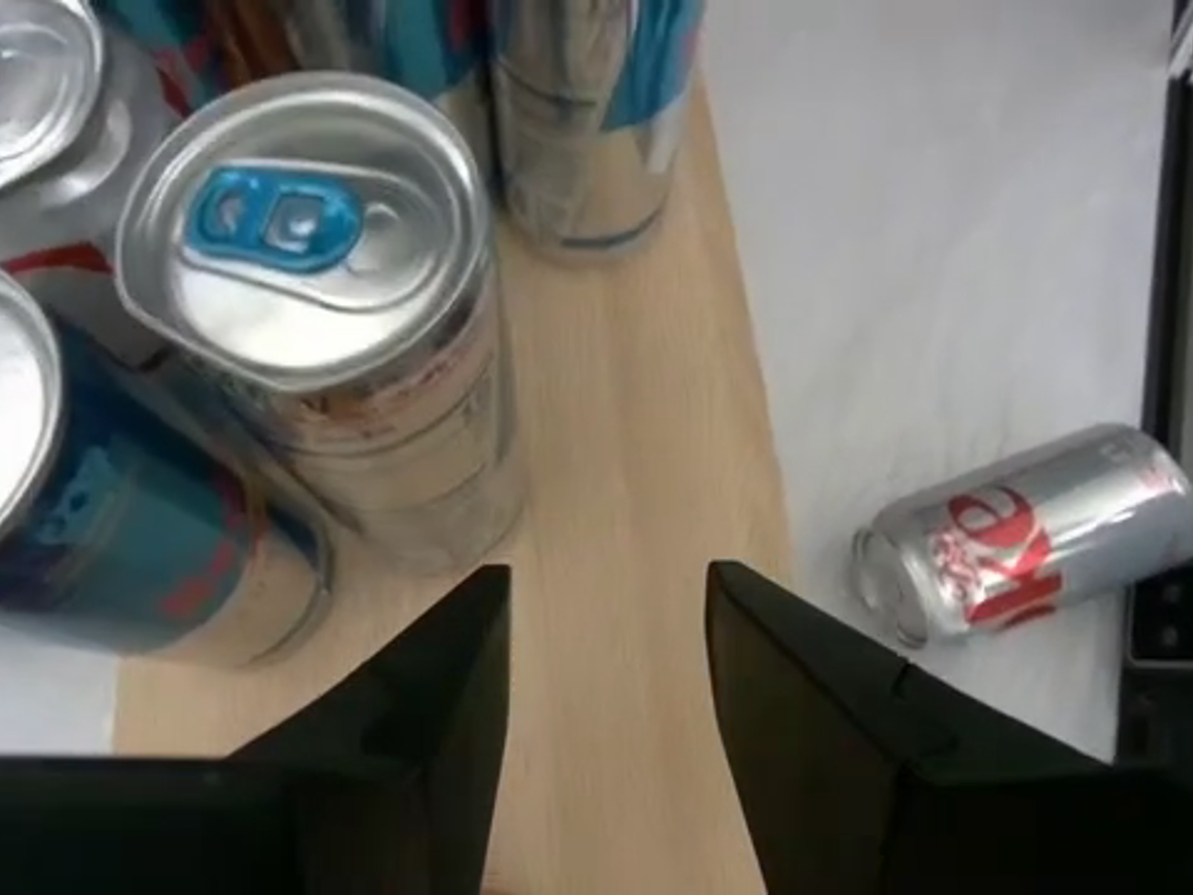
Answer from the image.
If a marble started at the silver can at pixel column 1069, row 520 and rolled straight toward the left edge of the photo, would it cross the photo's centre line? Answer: Yes.
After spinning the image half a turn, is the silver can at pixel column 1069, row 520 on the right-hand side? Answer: No.
